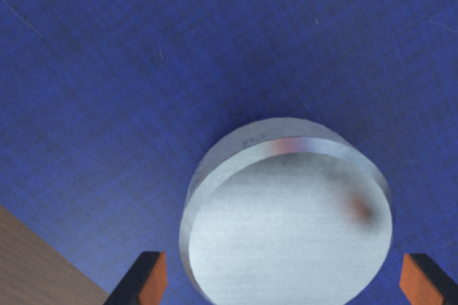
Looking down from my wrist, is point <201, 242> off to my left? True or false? true
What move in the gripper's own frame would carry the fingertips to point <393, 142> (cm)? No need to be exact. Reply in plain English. Move 6 centimetres right, 3 centimetres up and 5 centimetres forward.
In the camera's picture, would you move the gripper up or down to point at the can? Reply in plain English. The gripper should go up.
